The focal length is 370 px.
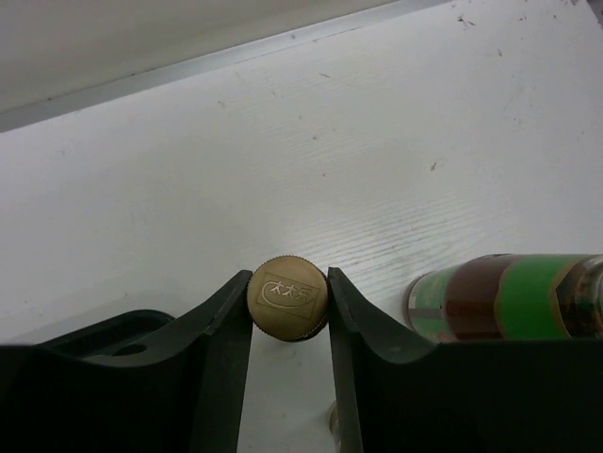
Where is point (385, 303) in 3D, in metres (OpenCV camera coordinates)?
(0.060, 0.054, 0.271)

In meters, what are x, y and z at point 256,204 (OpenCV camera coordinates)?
(-0.036, -0.020, 0.288)

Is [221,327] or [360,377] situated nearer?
[360,377]

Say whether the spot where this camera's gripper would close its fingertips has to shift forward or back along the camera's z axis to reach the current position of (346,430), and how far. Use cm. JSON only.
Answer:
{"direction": "back", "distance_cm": 6.6}

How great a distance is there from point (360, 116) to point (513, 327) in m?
0.21

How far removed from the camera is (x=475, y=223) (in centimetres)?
28.3

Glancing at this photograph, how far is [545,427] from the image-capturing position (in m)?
0.03

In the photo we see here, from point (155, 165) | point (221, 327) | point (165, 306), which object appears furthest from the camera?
point (155, 165)

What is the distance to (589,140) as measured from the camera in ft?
0.97

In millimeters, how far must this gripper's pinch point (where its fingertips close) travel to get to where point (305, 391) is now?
144

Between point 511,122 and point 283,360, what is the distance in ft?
0.86

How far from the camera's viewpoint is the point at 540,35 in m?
0.32

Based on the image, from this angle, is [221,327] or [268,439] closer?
[221,327]

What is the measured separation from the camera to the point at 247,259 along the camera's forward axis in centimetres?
27.9

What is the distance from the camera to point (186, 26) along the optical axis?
0.30 metres

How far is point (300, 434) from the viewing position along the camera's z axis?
0.827ft

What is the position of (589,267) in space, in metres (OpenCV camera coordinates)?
(0.089, 0.012, 0.113)

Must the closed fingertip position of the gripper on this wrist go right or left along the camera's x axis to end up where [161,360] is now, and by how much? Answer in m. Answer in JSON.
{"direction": "left", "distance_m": 0.019}

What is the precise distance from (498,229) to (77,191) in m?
0.33

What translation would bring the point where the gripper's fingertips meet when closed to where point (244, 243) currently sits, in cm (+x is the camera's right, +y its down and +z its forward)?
(-3.9, -0.9, 13.2)

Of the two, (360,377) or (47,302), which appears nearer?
(360,377)

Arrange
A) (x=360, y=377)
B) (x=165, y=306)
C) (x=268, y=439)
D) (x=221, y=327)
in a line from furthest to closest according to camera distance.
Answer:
(x=165, y=306) → (x=268, y=439) → (x=221, y=327) → (x=360, y=377)

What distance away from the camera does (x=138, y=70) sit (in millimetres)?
319

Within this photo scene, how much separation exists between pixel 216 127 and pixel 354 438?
0.900 feet

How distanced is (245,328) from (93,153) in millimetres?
253

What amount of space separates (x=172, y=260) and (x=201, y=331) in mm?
209

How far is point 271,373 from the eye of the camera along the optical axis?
261 mm
